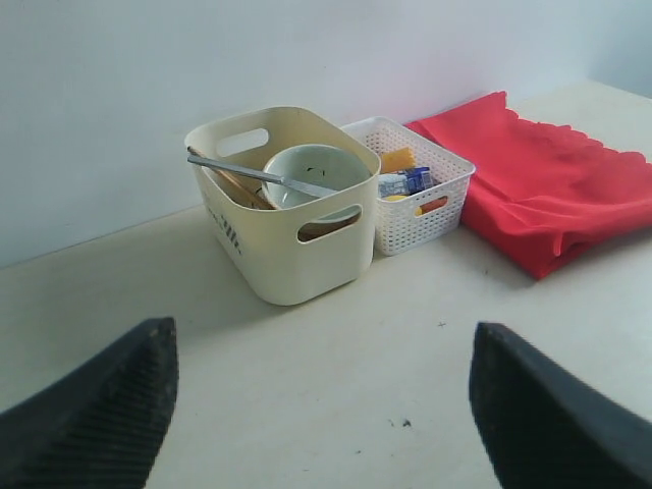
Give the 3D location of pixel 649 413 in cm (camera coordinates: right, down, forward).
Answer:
(28.1, 16.5, 43.7)

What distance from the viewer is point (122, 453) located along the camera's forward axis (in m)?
0.091

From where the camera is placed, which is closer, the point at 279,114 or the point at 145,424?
the point at 145,424

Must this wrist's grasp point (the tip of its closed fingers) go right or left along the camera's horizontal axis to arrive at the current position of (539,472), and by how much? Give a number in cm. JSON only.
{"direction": "right", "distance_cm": 3.5}

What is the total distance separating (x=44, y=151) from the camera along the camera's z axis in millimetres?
619

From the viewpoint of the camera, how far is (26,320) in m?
0.584

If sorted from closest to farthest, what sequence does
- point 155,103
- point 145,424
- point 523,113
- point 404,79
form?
point 145,424
point 155,103
point 404,79
point 523,113

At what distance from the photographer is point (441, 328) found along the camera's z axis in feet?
1.736

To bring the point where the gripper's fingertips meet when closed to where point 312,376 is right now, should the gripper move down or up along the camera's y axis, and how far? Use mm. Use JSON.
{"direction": "down", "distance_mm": 119}

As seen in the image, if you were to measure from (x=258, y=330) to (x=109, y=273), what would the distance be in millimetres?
231

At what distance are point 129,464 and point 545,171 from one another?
768 millimetres

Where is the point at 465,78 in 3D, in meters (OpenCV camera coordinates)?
(0.251, -0.254, 0.897)

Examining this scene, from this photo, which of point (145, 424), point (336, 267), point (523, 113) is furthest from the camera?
point (523, 113)

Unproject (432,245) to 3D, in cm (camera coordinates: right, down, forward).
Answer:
(14.0, 3.0, 64.5)

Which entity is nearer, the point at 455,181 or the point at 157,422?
the point at 157,422

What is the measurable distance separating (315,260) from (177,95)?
306 millimetres

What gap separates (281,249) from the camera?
0.507 m

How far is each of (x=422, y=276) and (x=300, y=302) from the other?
150mm

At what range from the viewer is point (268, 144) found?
70.7 cm

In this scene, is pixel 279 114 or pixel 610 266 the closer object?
pixel 610 266

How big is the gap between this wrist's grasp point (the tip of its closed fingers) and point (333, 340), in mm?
416

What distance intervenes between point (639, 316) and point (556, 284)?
83 mm

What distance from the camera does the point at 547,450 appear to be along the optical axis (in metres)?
0.084

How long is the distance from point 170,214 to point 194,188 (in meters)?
0.051

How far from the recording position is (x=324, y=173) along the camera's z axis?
0.608 m

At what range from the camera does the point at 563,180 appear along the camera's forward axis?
73.4 centimetres

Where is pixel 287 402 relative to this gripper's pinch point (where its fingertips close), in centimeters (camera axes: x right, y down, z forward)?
(-3.5, 13.6, 34.8)
